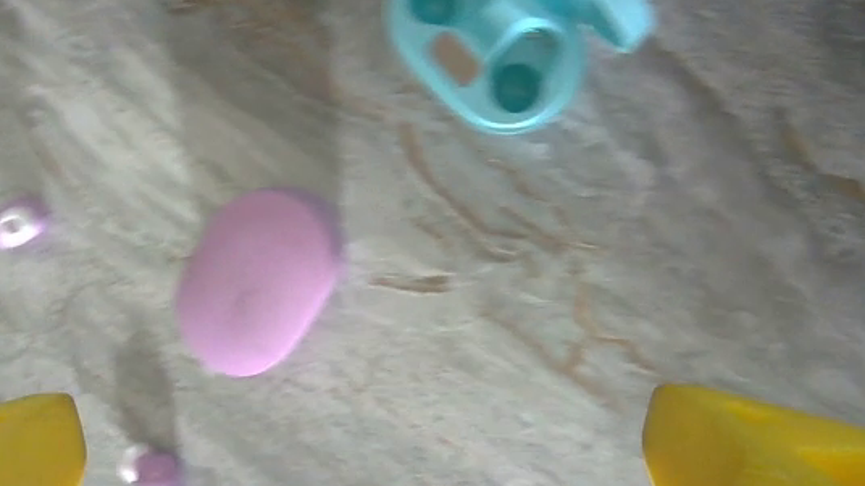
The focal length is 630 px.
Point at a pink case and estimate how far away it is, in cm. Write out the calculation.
Pixel: (255, 281)
Endpoints: (205, 367), (306, 198)
Size in pixels = sqrt((306 - 205)**2 + (367 - 198)**2) = 197 px
Real size ~ 6.1 cm
Distance = focal length * real size / size in pixels = 630 * 6.1 / 197 = 19.5 cm
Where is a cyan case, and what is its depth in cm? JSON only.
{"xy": [493, 36], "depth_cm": 17.2}
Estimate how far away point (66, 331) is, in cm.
23.1
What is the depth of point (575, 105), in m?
0.184
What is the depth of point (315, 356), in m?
0.208
